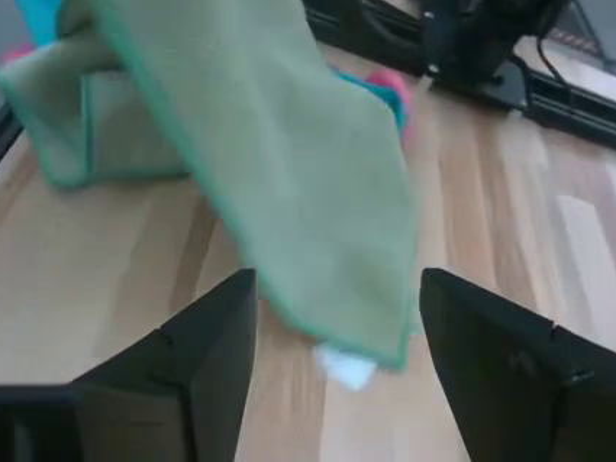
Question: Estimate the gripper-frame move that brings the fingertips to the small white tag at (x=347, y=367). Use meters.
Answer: 0.02 meters right, 0.14 meters down, 0.14 meters forward

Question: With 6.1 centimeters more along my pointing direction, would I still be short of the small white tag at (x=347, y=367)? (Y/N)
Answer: Y

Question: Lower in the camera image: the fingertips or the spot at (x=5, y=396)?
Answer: the spot at (x=5, y=396)

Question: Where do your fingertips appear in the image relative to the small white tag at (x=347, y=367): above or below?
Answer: above

